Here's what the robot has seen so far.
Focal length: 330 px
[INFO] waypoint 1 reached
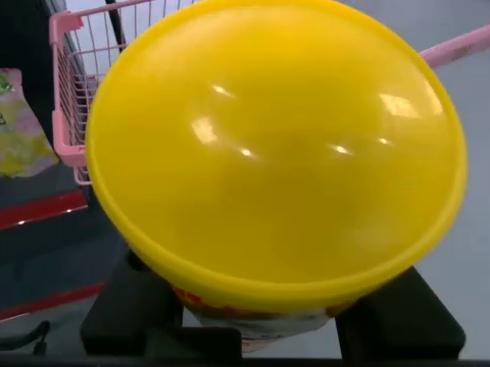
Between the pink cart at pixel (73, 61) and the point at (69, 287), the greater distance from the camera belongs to the point at (69, 287).
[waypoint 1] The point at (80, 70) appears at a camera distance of sixty-two centimetres.
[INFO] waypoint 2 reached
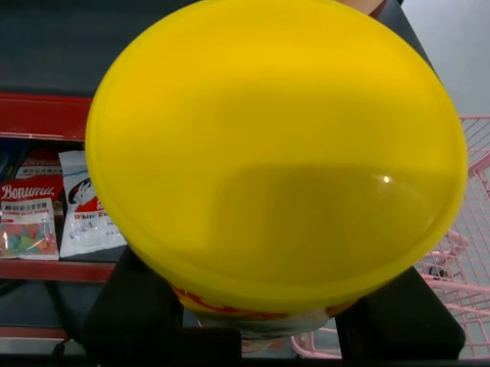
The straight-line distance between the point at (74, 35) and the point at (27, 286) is ninety centimetres.
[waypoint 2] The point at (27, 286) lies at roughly ninety-five centimetres from the camera.
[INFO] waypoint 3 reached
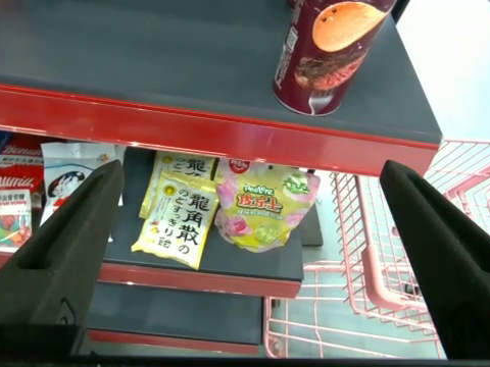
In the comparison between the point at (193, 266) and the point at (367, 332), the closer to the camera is the point at (193, 266).
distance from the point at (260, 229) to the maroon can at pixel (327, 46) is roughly forty-two centimetres
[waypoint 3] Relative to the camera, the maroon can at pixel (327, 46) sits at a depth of twenty-five centimetres.
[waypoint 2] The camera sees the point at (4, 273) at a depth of sixty-two centimetres.
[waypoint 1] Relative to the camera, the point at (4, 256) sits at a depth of ninety-one centimetres.
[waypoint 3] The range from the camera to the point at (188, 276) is sixty-four centimetres.
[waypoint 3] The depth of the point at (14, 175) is sixty-three centimetres.
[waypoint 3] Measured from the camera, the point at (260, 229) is sixty-three centimetres away.
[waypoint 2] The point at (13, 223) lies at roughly sixty-two centimetres from the camera.
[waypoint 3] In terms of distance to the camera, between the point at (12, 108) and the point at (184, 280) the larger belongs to the point at (184, 280).
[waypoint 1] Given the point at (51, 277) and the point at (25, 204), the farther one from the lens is the point at (51, 277).
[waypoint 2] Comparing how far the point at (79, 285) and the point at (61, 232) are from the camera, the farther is the point at (79, 285).
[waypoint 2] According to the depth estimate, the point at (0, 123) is twenty-nine centimetres from the camera.
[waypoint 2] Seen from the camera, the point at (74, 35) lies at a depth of thirty-four centimetres.
